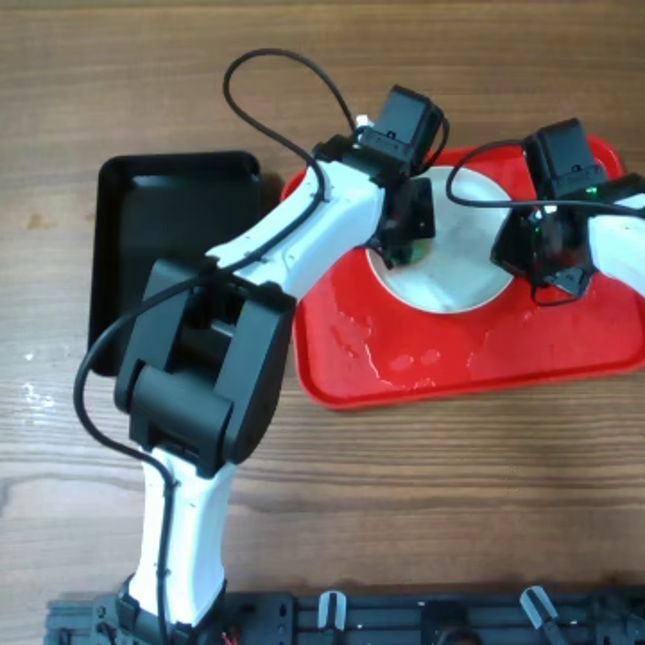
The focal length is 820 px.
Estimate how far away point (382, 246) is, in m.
0.864
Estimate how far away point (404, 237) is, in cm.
85.7
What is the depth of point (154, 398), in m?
0.527
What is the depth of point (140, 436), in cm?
54.8
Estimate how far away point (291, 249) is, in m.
0.559
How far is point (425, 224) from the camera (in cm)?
85.6
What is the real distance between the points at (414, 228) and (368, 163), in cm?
19.5
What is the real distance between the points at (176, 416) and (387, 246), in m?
0.389
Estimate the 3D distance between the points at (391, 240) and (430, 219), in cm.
4.7
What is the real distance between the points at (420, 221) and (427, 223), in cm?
0.8
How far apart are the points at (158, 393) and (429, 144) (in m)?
0.370
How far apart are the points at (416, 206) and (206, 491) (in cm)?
40.2
